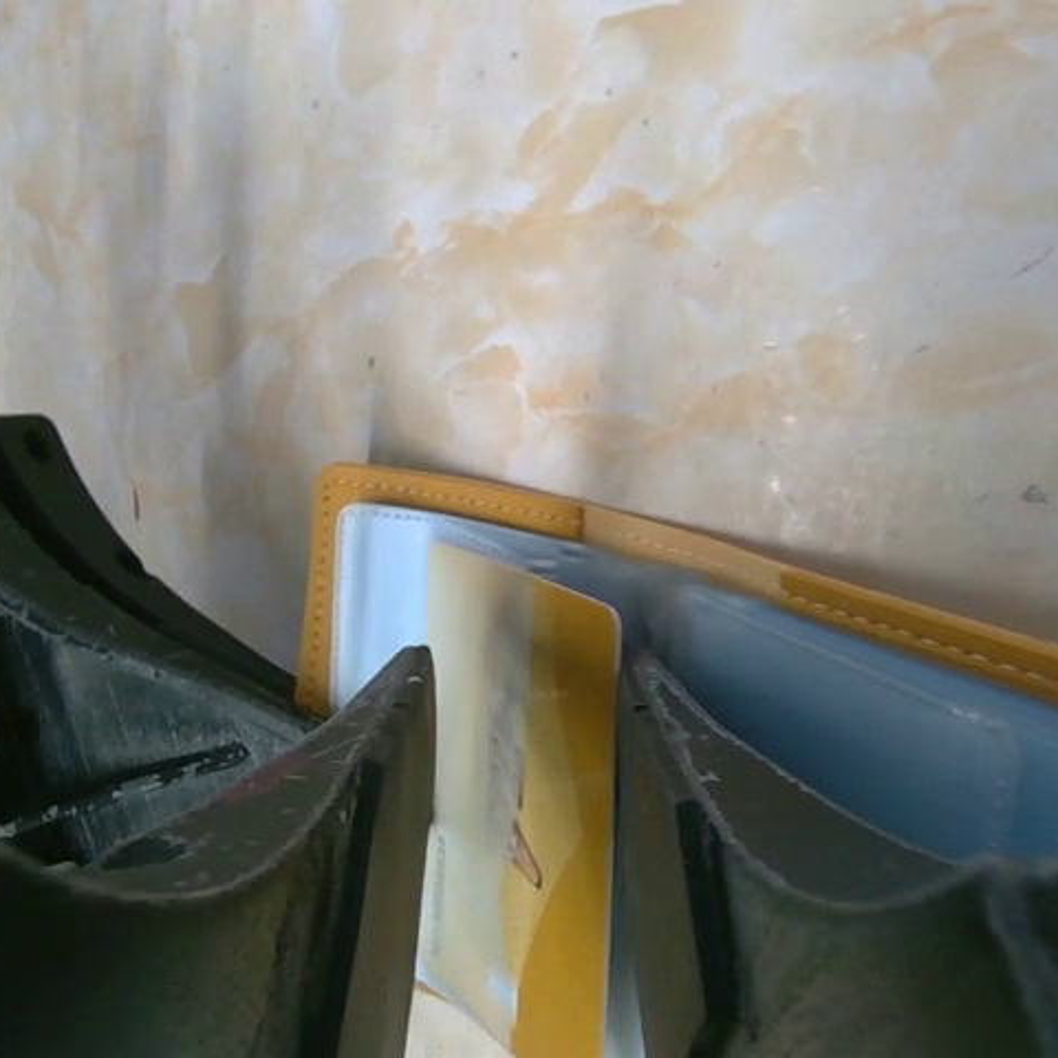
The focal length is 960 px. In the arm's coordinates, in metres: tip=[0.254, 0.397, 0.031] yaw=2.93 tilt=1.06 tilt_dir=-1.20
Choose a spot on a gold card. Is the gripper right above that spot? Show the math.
Gold card: at (521, 638)
Spot straight below the gripper: (526, 666)
Gap right in the picture ≈ 0.002 m
Gap up in the picture ≈ 0.005 m
Picture right, in the arm's axes = (cos(yaw), sin(yaw)) = (cos(2.93), sin(2.93)) = (-0.978, 0.210)
Picture up, in the arm's axes = (-sin(yaw), cos(yaw)) = (-0.210, -0.978)
Move = gap right * picture right + gap up * picture up = 0.002 * (-0.978, 0.210) + 0.005 * (-0.210, -0.978) = (-0.003, -0.004) m
Goal = tip + move = (0.254, 0.397) + (-0.003, -0.004) = (0.251, 0.393) m
Length of the move = sqrt((-0.003)^2 + (-0.004)^2) = 0.005 m
Lined up (within 0.02 m)? 0.005 < 0.02, so yes
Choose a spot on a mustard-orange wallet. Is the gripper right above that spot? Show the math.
Mustard-orange wallet: at (1008, 748)
Spot straight below the gripper: (526, 666)
Gap right in the picture ≈ 0.071 m
Gap up in the picture ≈ 0.001 m
Picture right, in the arm's axes = (cos(yaw), sin(yaw)) = (cos(2.93), sin(2.93)) = (-0.978, 0.210)
Picture up, in the arm's axes = (-sin(yaw), cos(yaw)) = (-0.210, -0.978)
Move = gap right * picture right + gap up * picture up = 0.071 * (-0.978, 0.210) + 0.001 * (-0.210, -0.978) = (-0.070, 0.014) m
Goal = tip + move = (0.254, 0.397) + (-0.070, 0.014) = (0.184, 0.411) m
Length of the move = sqrt((-0.070)^2 + 0.014^2) = 0.071 m
Lined up (within 0.02 m)? 0.071 >= 0.02, so no
